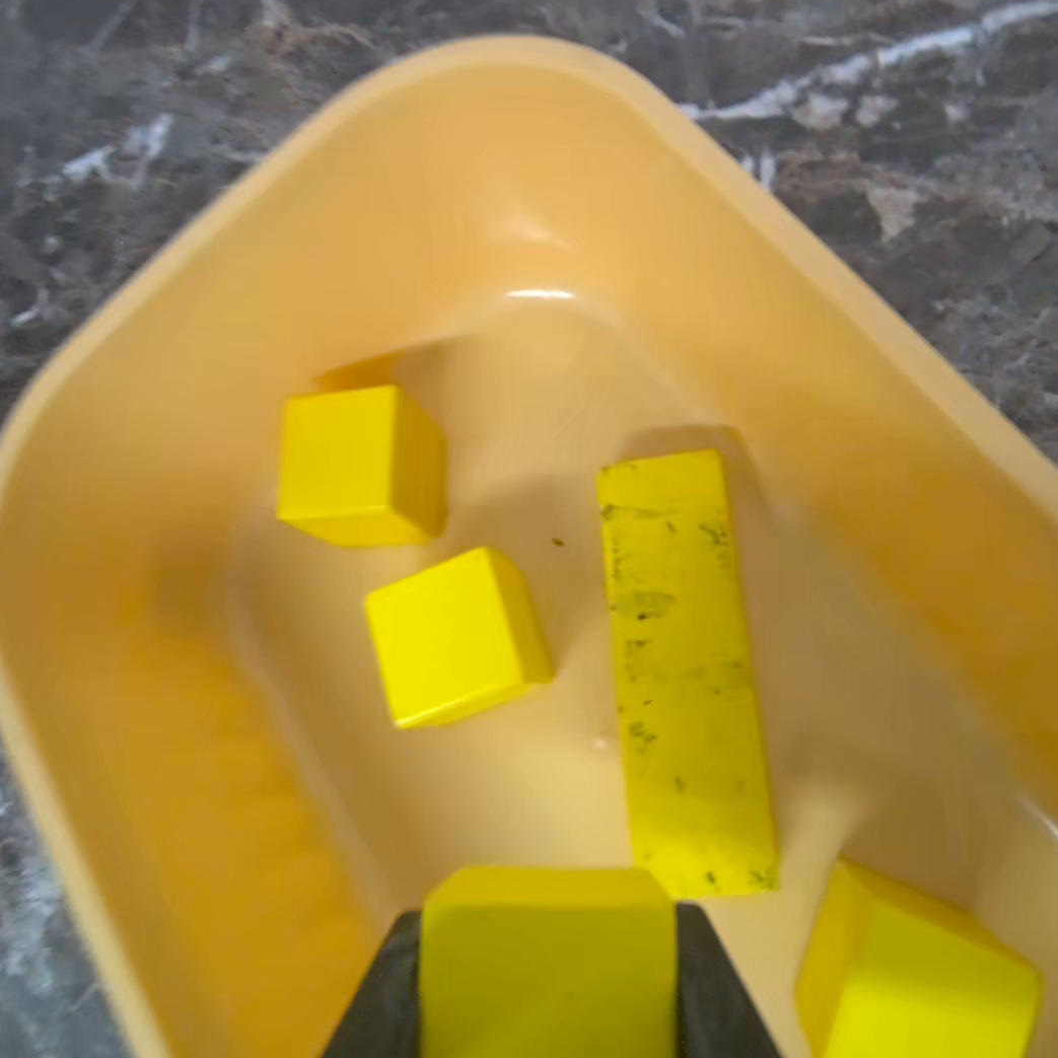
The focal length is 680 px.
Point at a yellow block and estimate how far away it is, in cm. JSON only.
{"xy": [549, 1017], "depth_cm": 7.5}
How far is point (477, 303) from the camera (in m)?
0.19
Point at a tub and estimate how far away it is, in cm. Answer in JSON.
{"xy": [167, 776], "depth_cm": 14.1}
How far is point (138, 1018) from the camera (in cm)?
11.0
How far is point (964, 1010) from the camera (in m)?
0.12
